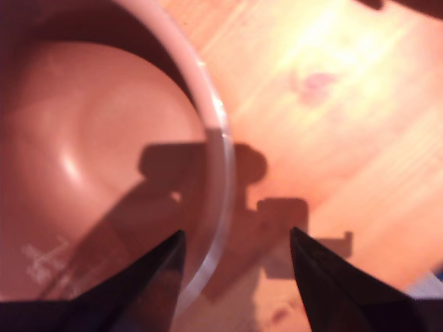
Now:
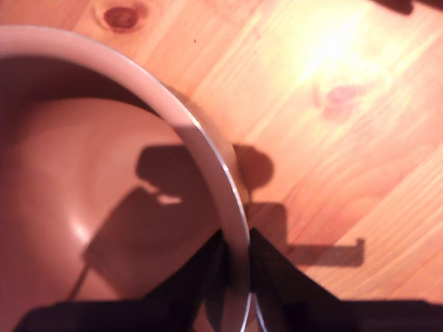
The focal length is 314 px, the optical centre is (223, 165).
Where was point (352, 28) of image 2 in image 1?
[329, 20]
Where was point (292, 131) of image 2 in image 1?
[271, 114]
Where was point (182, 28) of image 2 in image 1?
[173, 12]
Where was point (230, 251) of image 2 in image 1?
moved
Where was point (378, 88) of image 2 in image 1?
[350, 77]
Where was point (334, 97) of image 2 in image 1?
[310, 83]
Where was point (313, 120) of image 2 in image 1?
[290, 104]
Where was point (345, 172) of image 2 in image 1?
[317, 153]
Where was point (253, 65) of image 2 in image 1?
[238, 50]
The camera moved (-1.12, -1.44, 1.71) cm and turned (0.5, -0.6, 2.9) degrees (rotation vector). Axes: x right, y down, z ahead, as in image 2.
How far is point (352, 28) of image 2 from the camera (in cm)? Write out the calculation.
Match in image 1: (329, 20)
Lens distortion: small
Without the rotation = (329, 20) rotated by (-0.5, 0.6, -2.9) degrees = (325, 18)
Shift in x = 325 − 352 = -27 px
Pixels from centre = 325 − 223 = 102 px
Depth = (focal length × move right − pixels from centre × move ahead) ÷ shift = (314 × (-1.12) − 102 × 1.71) ÷ (-27) = (-351.68 − 174.42) ÷ (-27) = -526.1 ÷ (-27) = 19.5 cm
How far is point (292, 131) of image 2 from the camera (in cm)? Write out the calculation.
Match in image 1: (271, 114)
Lens distortion: small
Without the rotation = (271, 114) rotated by (-0.5, 0.6, -2.9) degrees = (272, 114)
Shift in x = 272 − 292 = -20 px
Pixels from centre = 272 − 223 = 49 px
Depth = (focal length × move right − pixels from centre × move ahead) ÷ shift = (314 × (-1.12) − 49 × 1.71) ÷ (-20) = (-351.68 − 83.79) ÷ (-20) = -435.47 ÷ (-20) = 21.8 cm
